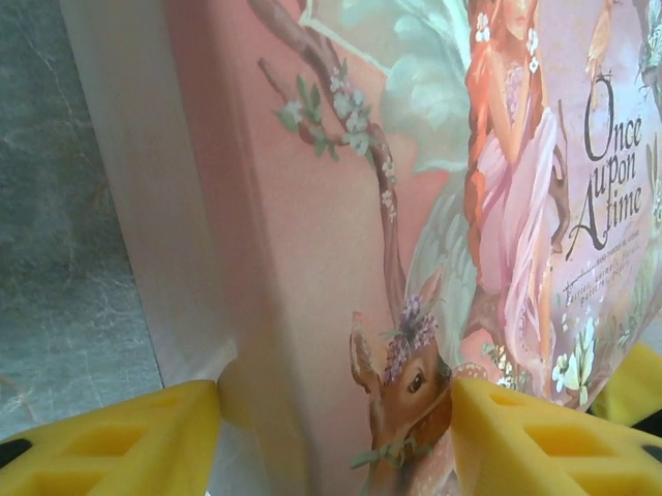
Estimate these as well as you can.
Can you tell how far the spot at 300,431 is from the camera? Report lengths in centimeters. Reply in plain English.
=> Maybe 6.4 centimetres.
Can you tell if the spot at 432,416 is closer to the camera than the spot at 314,80?
=> No
Range to the spot at 508,78? Report lengths in centimeters. Reply in plain English.
=> About 8.6 centimetres.
how far away is the spot at 589,130 from the camera in this shot
Report lengths in centimeters. Reply in plain English.
=> Roughly 12.0 centimetres from the viewpoint.
The spot at 508,78 and the spot at 314,80: distance? Report lengths in centimeters. Reply in plain English.
=> Looks like 5.3 centimetres.
